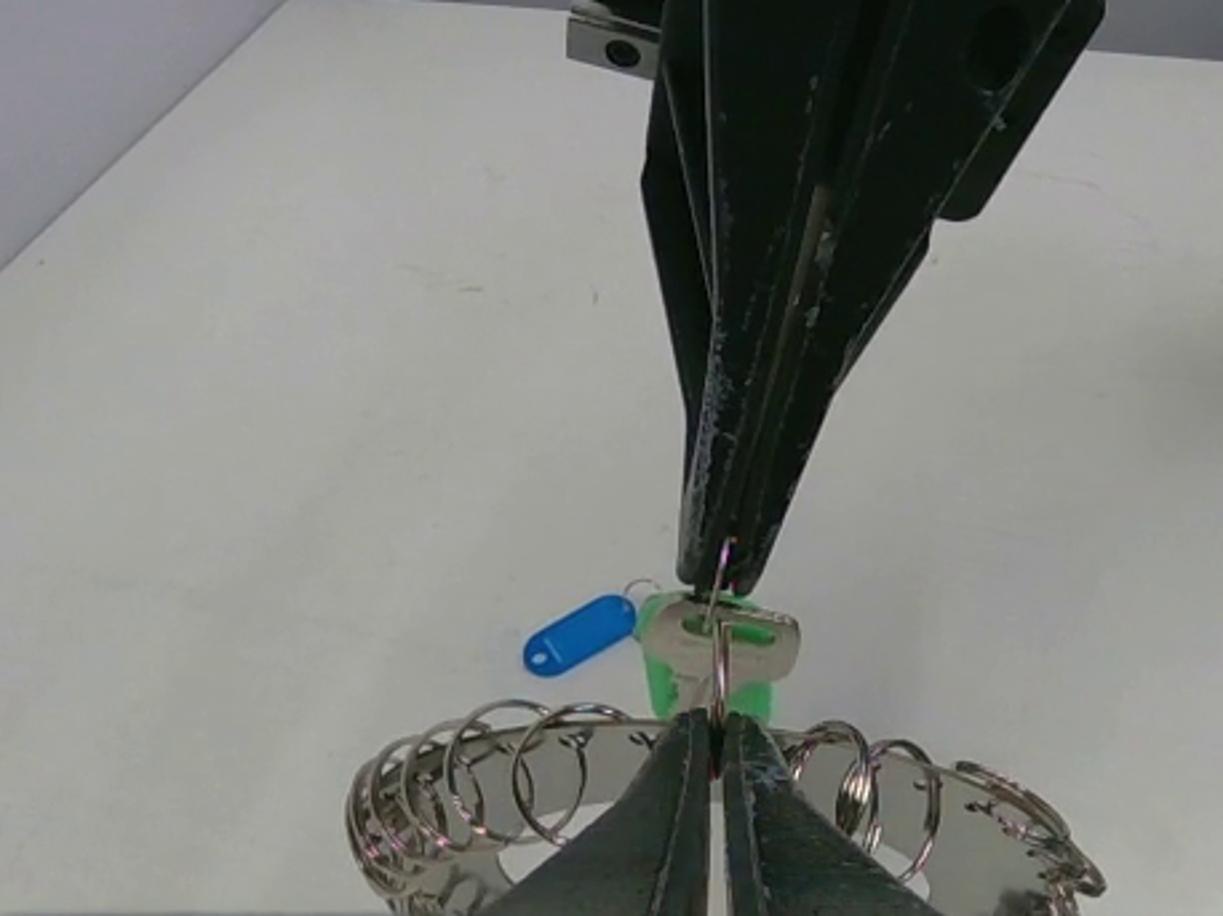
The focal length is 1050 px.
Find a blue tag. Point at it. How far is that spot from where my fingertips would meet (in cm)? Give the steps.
Where the fingertips would meet: pixel (714, 738), depth ≈ 14.9 cm
Blue tag: pixel (604, 620), depth ≈ 42.0 cm
Ahead = object depth − fingertip depth = 42.0 − 14.9 = 27.1 cm
Right of the fingertips ≈ -4.7 cm
Down from the fingertips ≈ -1.6 cm
Distance = √(ahead² + right² + down²) = √(27.1² + (-4.7)² + (-1.6)²) = 27.6 cm
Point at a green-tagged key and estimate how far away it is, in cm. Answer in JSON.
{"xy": [676, 639], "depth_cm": 17.3}
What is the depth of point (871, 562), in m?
0.43
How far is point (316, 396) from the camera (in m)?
0.52
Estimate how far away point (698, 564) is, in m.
0.16
